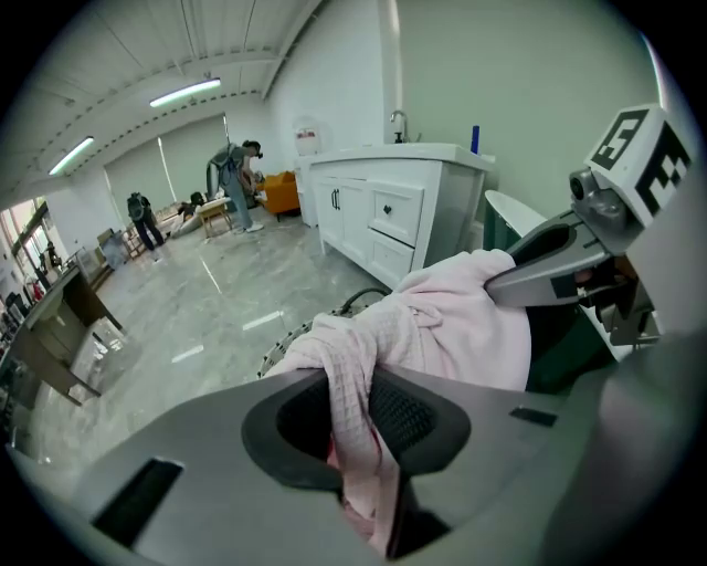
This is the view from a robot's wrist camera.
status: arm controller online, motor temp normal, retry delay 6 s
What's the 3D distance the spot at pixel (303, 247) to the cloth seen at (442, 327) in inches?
Around 66.2 in
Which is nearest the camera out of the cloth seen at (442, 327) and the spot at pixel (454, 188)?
The cloth seen at (442, 327)
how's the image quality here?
fisheye view, indoor lighting, a bit soft
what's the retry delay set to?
the retry delay is set to 6 s.
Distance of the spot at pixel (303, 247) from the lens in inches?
Around 65.1 in
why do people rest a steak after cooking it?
resting helps the meat hold on to its juices when you cut it.
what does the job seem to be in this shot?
handling a pink cloth with two grippers
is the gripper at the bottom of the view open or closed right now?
it's closed around what it's holding.
